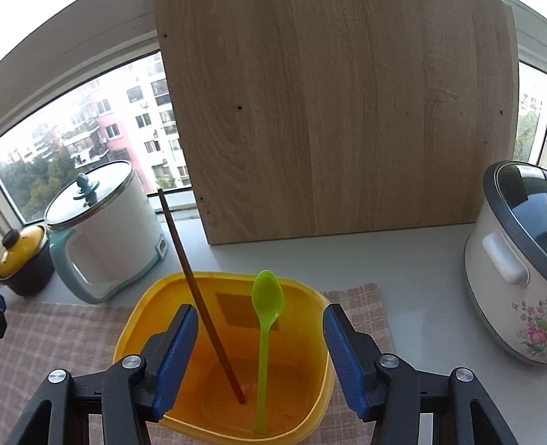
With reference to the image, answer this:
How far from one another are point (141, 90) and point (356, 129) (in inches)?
14.52

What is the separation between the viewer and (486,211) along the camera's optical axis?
0.232 m

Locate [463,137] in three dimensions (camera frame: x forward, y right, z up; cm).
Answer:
(32.1, 29.0, 13.3)

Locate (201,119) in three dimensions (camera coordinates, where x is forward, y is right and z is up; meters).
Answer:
(0.327, -0.093, 0.137)

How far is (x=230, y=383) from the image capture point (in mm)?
243

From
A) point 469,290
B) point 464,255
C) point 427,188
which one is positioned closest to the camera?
point 469,290

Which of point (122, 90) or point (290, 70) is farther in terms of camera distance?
point (122, 90)

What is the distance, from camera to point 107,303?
35.1 cm

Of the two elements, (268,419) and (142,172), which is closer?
(268,419)

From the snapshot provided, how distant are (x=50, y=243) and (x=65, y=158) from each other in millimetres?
314

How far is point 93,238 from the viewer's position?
0.992 feet

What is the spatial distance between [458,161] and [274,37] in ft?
1.051

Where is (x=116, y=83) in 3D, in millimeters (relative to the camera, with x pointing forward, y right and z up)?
(382, -280, 260)

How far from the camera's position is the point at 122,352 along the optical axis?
0.150m

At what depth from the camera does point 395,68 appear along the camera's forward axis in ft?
0.926

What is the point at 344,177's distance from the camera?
366 mm

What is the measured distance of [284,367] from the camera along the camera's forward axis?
0.838 feet

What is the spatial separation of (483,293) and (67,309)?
0.617 metres

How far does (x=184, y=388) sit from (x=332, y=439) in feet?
0.511

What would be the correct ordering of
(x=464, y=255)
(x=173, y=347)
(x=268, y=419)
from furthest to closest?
(x=464, y=255) → (x=268, y=419) → (x=173, y=347)

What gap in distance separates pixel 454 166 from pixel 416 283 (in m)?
0.193

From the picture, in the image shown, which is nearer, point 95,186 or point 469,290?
point 469,290

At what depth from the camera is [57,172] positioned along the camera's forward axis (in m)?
0.481
